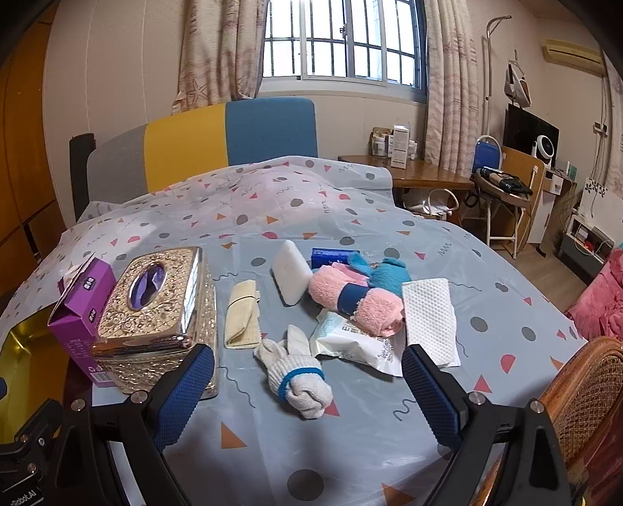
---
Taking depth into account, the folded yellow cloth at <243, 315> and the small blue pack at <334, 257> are 0.160m apart.
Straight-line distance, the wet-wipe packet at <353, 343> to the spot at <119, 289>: 0.274m.
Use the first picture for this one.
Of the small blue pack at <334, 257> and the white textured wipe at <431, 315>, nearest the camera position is the white textured wipe.
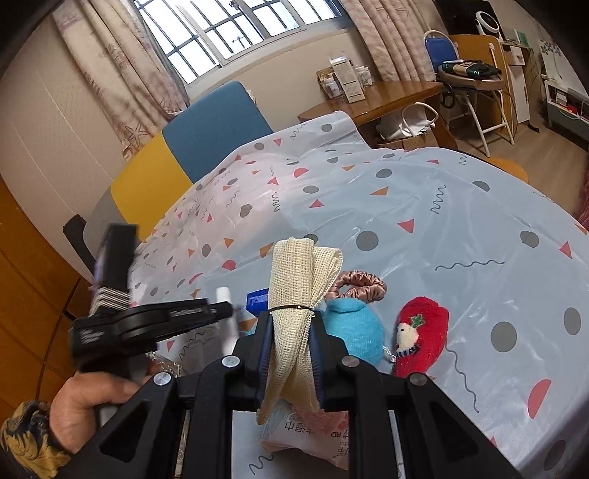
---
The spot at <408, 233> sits 0.273m from the camera.
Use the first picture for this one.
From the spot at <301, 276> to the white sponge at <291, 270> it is 0.026m.
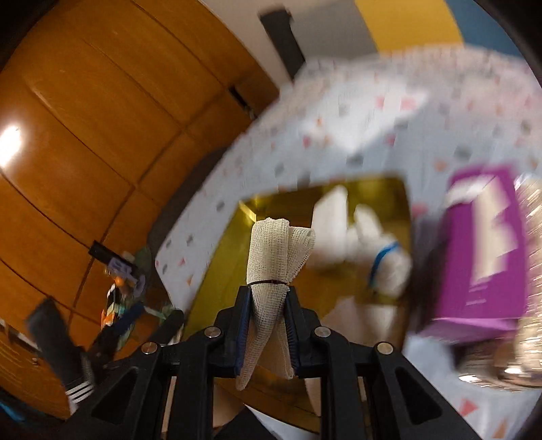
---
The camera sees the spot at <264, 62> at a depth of 1.093m.
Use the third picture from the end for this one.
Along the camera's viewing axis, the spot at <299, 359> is 0.222m out.
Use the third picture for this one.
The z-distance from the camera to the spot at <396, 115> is 0.313m.
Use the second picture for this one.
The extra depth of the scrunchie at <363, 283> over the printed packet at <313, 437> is 0.110m.
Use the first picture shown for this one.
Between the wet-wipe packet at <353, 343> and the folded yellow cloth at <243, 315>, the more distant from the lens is the folded yellow cloth.
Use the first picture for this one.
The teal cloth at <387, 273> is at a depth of 0.312m.
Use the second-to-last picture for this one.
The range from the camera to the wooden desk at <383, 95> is 0.667m.
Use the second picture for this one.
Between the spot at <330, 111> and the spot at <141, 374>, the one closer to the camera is the spot at <141, 374>.
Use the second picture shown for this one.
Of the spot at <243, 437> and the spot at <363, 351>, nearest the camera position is the spot at <363, 351>.
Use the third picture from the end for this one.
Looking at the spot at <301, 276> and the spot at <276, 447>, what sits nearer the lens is the spot at <276, 447>.
